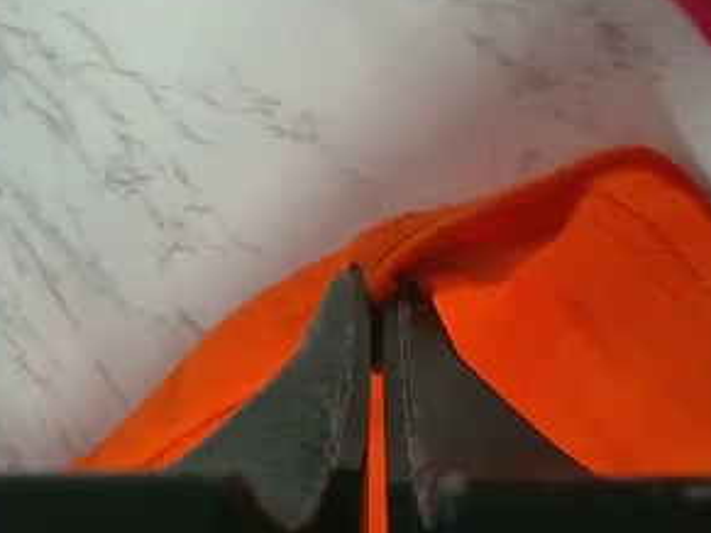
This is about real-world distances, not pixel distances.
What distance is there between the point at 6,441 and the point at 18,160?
0.19m

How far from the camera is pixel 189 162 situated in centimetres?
27.0

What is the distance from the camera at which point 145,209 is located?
298mm

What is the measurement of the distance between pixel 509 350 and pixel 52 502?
0.17 metres

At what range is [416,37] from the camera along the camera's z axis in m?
0.19

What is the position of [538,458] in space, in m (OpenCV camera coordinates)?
(0.015, 0.016, 0.081)

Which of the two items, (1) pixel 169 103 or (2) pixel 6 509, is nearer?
(2) pixel 6 509

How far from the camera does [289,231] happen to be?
251 mm

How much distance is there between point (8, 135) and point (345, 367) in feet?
0.90

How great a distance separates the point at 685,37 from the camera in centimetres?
15.4

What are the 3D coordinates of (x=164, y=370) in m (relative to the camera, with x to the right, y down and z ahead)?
(-0.064, 0.034, 0.332)

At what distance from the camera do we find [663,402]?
188mm

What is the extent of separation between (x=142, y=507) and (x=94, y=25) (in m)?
0.26

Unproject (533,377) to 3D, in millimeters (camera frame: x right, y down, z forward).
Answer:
(37, 23, 201)

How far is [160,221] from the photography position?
295 millimetres

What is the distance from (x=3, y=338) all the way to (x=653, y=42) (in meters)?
0.34

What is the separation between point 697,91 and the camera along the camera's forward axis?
157 millimetres

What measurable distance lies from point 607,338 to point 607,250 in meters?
0.02

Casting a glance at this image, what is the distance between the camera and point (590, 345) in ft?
0.63

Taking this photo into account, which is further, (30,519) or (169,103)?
(169,103)
